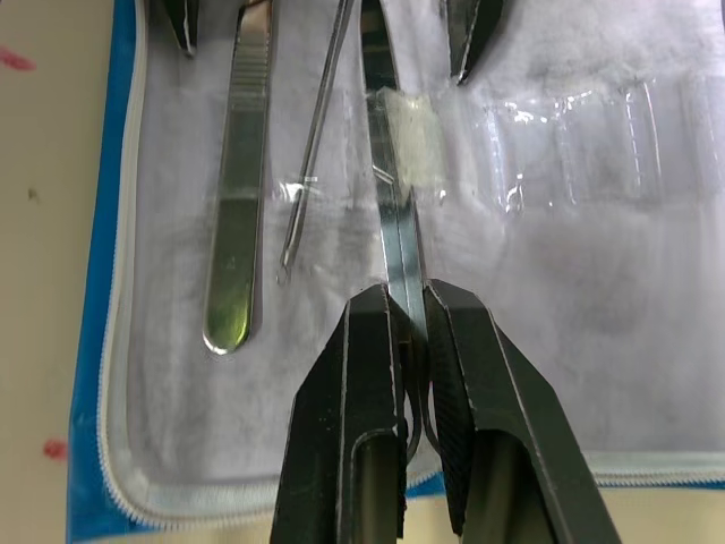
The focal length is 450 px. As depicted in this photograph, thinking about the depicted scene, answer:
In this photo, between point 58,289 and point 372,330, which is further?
point 58,289

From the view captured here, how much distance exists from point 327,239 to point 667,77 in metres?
0.111

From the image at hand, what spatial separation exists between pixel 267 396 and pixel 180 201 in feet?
0.174

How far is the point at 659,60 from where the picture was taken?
13.0 cm

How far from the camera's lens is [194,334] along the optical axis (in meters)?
0.106

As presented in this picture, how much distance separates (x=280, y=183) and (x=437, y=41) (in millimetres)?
63

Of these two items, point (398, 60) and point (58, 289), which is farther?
point (398, 60)

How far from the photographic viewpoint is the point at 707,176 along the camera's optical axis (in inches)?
4.74

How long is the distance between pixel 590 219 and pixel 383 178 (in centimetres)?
5.8

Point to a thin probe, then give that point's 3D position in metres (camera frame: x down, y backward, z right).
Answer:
(313, 151), at (-0.031, -0.117, -0.013)

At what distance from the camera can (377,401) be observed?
0.062m

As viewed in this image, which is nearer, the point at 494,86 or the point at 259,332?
the point at 259,332

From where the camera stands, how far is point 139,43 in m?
0.114

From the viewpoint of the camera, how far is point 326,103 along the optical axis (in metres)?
0.121

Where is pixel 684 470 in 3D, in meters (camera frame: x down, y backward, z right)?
(0.050, -0.108, 0.080)

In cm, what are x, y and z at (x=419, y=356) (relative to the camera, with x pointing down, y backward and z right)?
(1.8, -8.9, 1.2)

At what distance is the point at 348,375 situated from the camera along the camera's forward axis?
6.6cm

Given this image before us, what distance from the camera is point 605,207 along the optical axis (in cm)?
12.1
